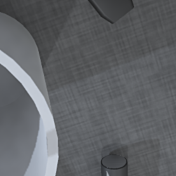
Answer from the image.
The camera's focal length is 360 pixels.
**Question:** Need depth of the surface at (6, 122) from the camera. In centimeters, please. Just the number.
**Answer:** 16.9

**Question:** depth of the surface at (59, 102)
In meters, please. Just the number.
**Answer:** 0.190

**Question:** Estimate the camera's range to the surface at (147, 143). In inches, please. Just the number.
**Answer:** 7.9

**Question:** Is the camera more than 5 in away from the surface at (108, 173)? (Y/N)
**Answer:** Y

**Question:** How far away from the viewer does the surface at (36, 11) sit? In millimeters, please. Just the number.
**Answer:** 171

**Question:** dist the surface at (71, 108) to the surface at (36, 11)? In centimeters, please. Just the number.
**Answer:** 5.4

